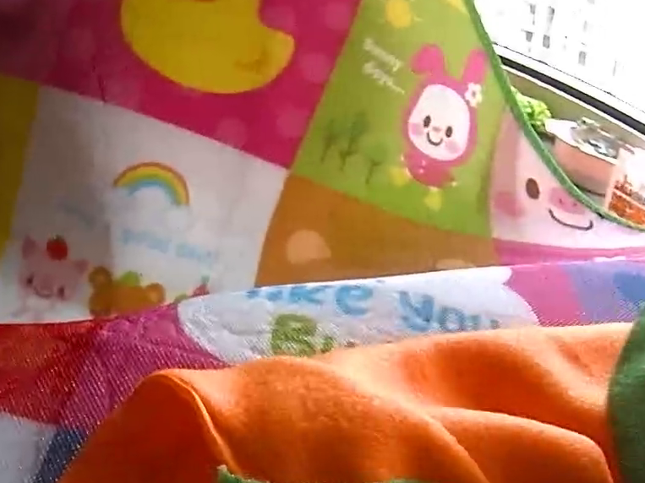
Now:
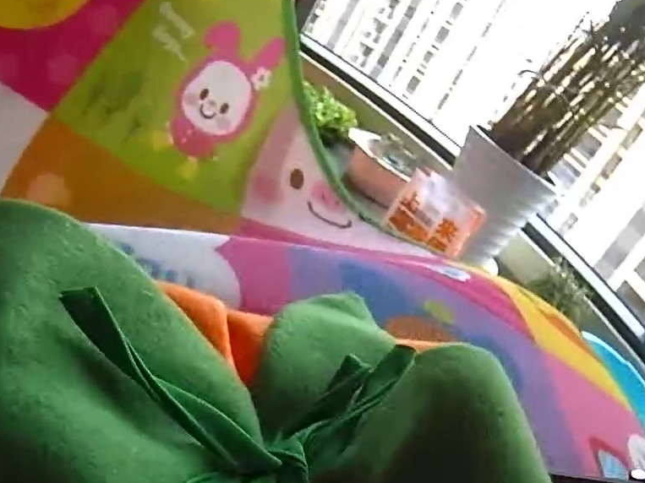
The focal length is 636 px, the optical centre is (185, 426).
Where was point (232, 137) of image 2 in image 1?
[463, 159]
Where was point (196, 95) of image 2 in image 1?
[420, 124]
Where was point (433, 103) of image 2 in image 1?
[606, 73]
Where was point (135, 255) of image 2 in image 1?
[438, 305]
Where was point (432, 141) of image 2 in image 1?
[620, 114]
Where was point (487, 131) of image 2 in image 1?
out of view
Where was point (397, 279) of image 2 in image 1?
out of view
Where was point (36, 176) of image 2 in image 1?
[291, 235]
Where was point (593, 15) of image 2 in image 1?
out of view
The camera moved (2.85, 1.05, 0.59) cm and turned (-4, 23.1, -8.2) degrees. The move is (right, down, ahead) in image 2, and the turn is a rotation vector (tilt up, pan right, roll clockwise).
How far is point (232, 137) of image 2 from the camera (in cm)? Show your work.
Match in image 1: (463, 159)
Lens distortion: too large to triangulate
Estimated depth ≈ 51.0 cm
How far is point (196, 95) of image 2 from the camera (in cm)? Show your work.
Match in image 1: (420, 124)
Lens distortion: too large to triangulate
Estimated depth ≈ 46.4 cm
